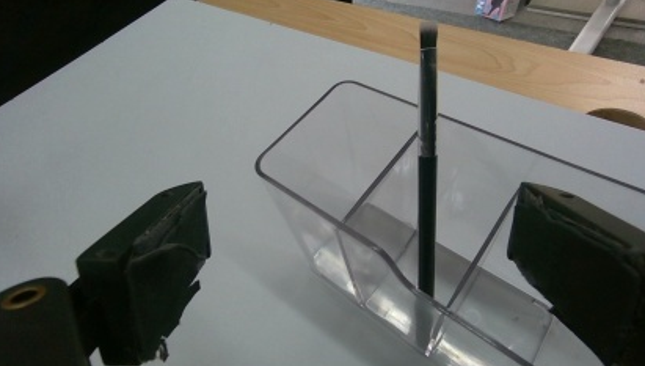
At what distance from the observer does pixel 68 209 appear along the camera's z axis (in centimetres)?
27.8

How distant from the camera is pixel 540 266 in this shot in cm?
8.3

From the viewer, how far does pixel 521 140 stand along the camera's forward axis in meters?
0.239

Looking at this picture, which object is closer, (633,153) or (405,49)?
(633,153)

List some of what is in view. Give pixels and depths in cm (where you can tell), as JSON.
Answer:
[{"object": "clear plastic organizer", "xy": [339, 189]}, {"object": "thin black brush", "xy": [424, 189], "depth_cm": 13.6}]

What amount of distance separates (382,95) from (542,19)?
164.7 centimetres

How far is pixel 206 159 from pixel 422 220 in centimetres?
20.1

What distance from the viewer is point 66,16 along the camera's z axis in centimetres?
92.1

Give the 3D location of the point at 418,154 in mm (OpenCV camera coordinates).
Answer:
(38, -11, 135)

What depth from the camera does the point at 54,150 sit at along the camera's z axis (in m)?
0.325

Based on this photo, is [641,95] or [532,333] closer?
[532,333]

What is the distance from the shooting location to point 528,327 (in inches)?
6.72

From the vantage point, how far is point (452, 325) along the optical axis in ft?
0.346

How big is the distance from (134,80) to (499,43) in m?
0.385

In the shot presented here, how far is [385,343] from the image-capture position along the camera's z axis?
18.0cm

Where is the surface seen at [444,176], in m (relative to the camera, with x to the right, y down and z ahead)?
(0.057, -0.003, 0.157)

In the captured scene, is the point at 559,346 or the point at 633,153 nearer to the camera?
the point at 559,346

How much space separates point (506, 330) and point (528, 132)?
143mm
